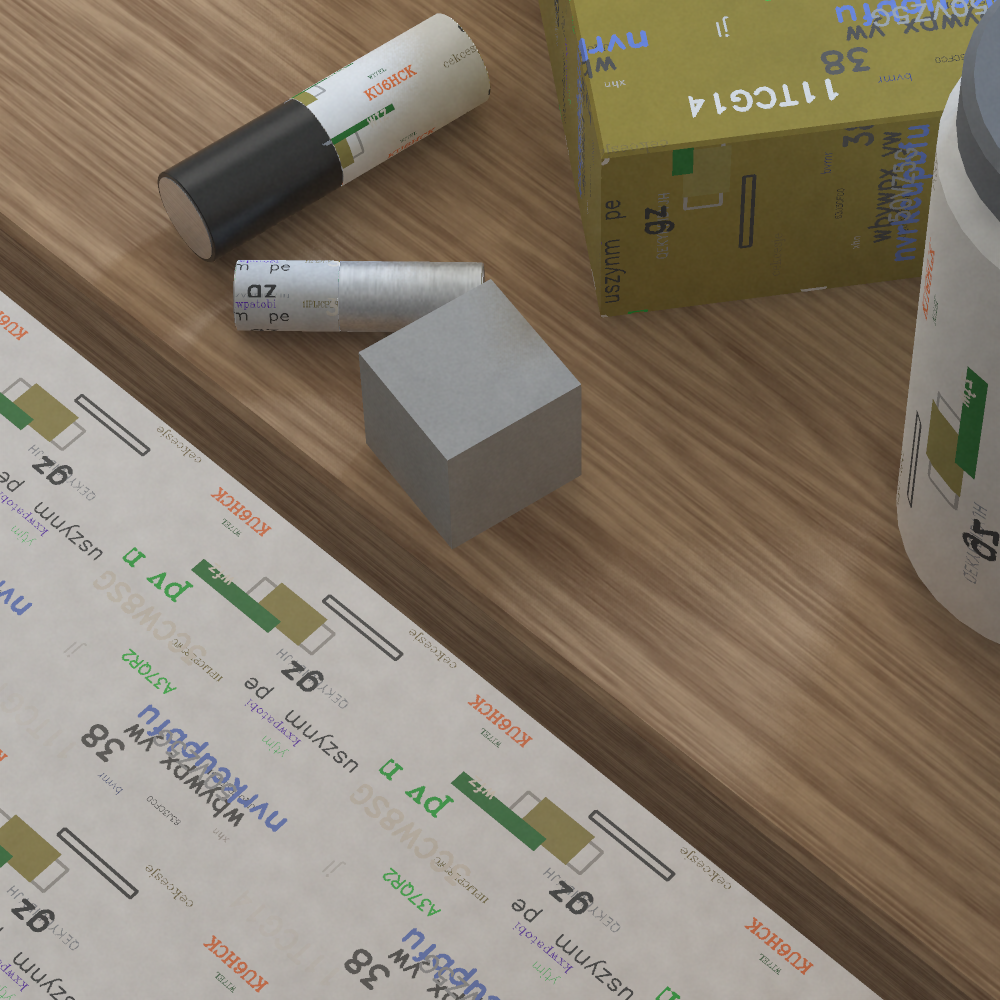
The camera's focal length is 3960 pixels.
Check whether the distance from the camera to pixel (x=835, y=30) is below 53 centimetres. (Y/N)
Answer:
N
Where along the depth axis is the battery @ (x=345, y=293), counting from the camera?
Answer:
Approx. 79.2 centimetres
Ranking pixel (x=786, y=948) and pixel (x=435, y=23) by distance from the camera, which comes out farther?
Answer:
Pixel (x=786, y=948)
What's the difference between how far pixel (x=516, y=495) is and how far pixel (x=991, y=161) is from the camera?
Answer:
Approx. 11.8 centimetres
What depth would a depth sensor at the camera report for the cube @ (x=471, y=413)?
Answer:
Approx. 75.3 centimetres
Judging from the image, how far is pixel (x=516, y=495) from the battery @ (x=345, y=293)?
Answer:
Approx. 5.6 centimetres
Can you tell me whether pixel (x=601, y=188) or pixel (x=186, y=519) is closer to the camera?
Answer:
Pixel (x=601, y=188)
